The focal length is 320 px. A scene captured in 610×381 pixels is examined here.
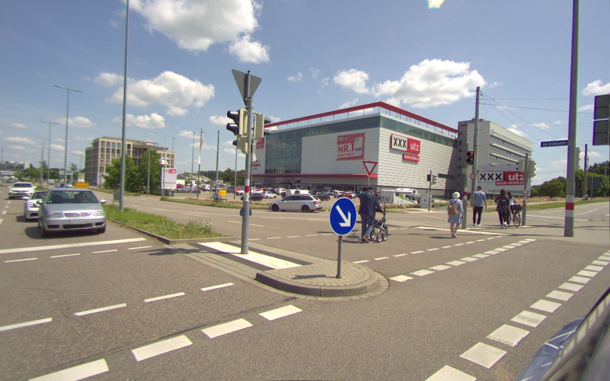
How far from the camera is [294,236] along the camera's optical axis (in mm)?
10237

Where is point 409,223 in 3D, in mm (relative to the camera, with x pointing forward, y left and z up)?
(14725, -5070, -1659)

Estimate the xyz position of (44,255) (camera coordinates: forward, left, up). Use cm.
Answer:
(674, 547, -141)

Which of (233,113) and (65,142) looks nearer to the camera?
(233,113)

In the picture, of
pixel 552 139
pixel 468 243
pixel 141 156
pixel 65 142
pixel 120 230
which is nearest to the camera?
pixel 468 243

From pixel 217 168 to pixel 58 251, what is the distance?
38435mm

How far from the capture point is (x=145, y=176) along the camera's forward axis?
70.8 metres

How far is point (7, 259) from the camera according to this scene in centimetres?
629

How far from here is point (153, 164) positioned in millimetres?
70480

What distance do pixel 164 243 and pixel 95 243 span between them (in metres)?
1.70

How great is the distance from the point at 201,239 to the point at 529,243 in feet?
30.7

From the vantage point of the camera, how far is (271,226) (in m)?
13.1

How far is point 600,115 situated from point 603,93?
3.27 ft

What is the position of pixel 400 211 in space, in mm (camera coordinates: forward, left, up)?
(26596, -8430, -1983)

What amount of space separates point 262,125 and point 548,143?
434 inches

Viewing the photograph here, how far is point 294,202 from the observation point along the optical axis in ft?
84.3

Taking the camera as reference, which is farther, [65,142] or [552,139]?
[65,142]

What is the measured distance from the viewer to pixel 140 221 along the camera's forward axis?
12469 millimetres

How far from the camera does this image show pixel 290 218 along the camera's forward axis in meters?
17.5

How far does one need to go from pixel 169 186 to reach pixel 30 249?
203 ft

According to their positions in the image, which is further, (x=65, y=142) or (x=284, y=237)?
(x=65, y=142)

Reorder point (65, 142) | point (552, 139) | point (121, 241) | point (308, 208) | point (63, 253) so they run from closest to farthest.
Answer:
point (63, 253), point (121, 241), point (552, 139), point (308, 208), point (65, 142)

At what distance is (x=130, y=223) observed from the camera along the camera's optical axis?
453 inches
